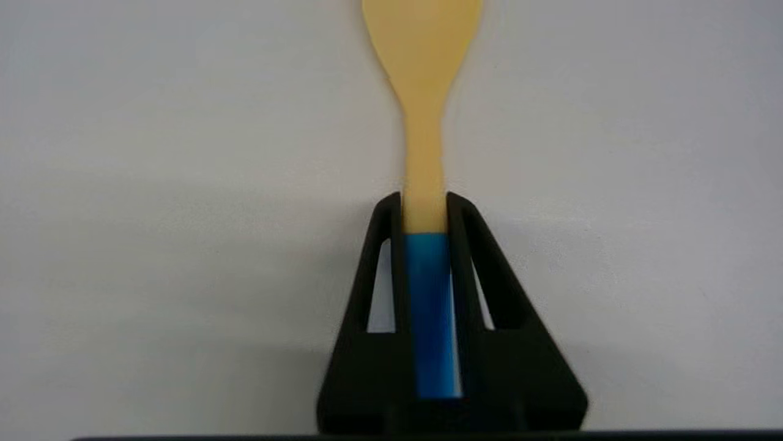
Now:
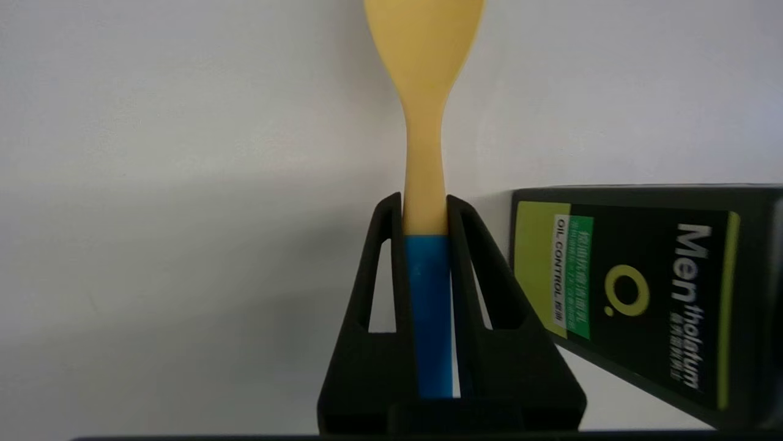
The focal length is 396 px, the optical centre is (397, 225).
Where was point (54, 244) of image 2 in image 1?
out of view
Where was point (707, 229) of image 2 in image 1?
out of view
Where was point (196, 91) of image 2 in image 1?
out of view
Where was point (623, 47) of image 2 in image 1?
[169, 270]
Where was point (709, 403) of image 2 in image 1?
out of view
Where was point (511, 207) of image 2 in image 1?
out of view
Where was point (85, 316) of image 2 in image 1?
out of view
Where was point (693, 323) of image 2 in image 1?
out of view
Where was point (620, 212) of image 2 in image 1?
out of view
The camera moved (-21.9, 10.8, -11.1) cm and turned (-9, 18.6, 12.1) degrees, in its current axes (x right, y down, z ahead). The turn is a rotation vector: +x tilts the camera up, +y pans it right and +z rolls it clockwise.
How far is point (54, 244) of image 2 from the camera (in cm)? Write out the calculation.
Match in image 1: out of view, so can't triangulate
Estimated depth ≈ 13.0 cm
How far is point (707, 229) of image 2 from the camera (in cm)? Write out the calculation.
Match in image 1: out of view, so can't triangulate
Estimated depth ≈ 10.1 cm
